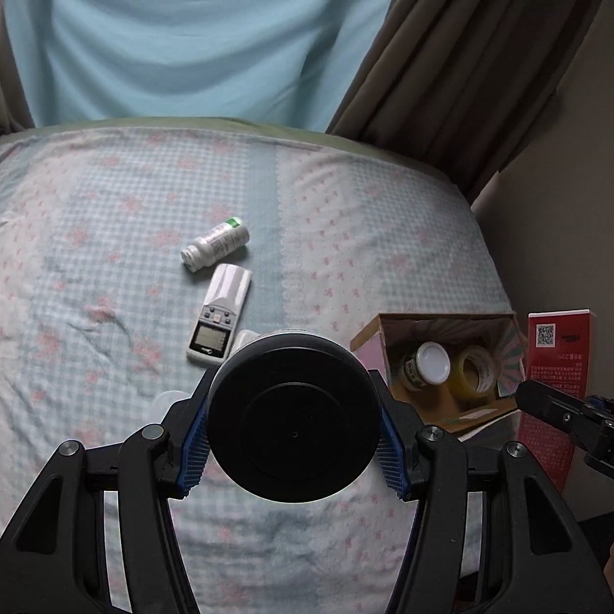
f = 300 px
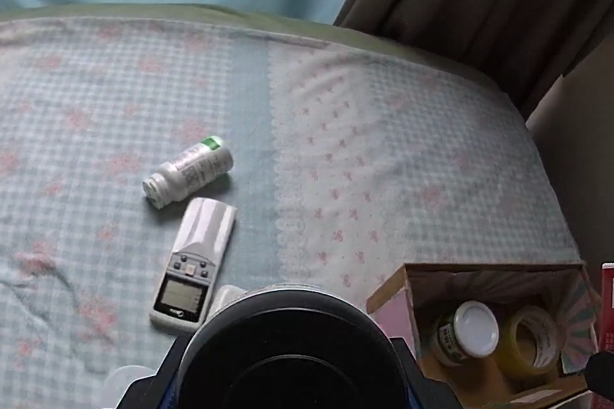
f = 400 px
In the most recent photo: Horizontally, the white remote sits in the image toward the left.
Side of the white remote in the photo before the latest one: left.
